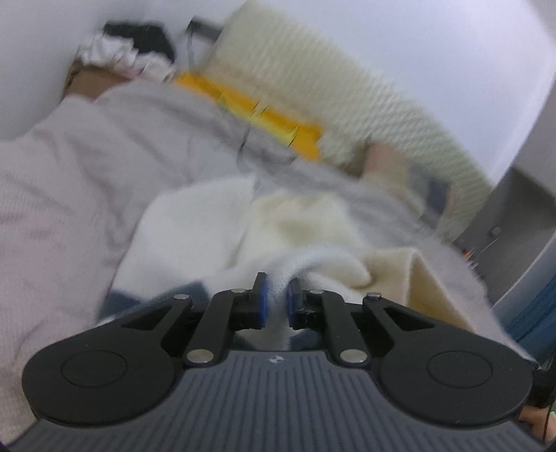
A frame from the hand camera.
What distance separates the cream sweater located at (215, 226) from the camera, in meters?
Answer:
Close to 0.357 m.
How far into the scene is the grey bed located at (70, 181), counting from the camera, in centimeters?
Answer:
That's 29.6 cm.
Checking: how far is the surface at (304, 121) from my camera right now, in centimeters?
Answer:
The depth is 116.0 cm.
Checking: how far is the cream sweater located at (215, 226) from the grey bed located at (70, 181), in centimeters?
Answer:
About 24.4 cm apart.
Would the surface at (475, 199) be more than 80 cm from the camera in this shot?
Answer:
yes
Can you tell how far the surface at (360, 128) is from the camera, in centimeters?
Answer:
About 117.7 cm.
